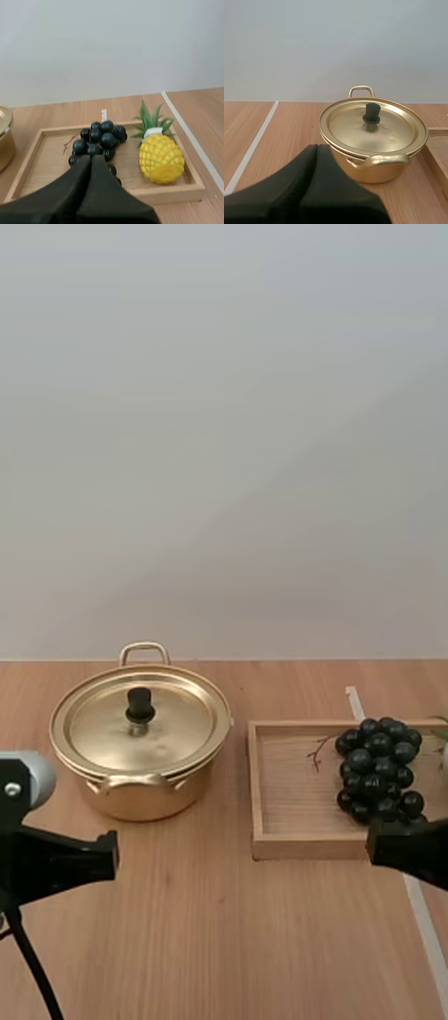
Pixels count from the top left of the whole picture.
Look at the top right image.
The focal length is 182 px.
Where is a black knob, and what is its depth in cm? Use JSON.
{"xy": [372, 113], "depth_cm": 27.8}
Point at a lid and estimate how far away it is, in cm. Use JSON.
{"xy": [392, 133], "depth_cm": 27.0}
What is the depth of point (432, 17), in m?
0.400
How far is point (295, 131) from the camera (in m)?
0.383
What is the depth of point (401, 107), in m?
0.335
